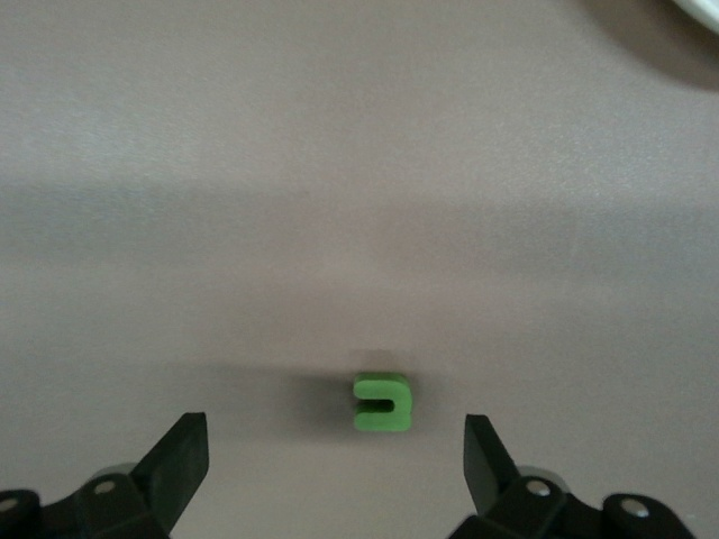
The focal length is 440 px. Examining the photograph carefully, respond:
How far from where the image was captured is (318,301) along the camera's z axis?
0.593ft

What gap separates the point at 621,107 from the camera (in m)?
0.17

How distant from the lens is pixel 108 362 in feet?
0.61

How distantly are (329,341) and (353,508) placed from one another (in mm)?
81

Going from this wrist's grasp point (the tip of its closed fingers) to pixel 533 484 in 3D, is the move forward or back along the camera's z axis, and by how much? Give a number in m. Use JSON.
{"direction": "back", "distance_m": 0.059}

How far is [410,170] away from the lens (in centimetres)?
17.0

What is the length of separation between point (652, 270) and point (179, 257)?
0.19 m

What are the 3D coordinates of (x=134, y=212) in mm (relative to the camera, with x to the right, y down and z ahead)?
(-93, -25, 175)

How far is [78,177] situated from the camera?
0.568 feet

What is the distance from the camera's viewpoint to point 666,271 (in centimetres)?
17.6

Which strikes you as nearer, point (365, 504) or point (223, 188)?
point (223, 188)

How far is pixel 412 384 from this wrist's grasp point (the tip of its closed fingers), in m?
0.04

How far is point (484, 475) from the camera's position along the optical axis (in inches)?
4.86

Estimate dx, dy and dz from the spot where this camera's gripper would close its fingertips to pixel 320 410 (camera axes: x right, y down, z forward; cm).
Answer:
(-0.8, -0.3, 2.6)

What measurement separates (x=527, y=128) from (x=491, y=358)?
94 millimetres

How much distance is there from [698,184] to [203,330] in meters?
0.21

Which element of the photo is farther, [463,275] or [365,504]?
[365,504]

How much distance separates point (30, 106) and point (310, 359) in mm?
149

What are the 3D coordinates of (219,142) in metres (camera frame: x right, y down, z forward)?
(-0.056, -0.052, 0.170)

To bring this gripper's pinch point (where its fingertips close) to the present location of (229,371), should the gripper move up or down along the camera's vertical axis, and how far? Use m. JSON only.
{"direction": "up", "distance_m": 0.020}

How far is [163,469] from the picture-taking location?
118mm

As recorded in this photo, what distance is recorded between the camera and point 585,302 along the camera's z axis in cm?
17.9

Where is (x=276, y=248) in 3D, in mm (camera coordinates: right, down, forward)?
(-35, -10, 177)

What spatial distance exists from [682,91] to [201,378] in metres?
0.22
